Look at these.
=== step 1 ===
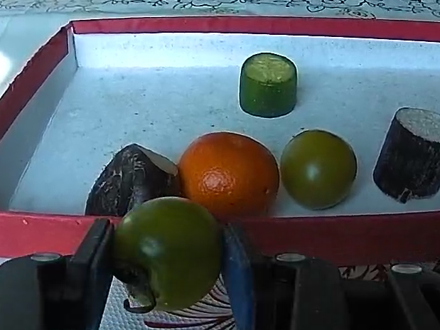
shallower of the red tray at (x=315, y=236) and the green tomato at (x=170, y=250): The green tomato
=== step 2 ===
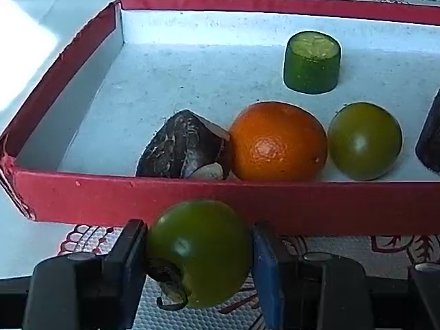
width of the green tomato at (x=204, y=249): 1.3 in
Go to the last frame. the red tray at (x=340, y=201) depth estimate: 7.1 in
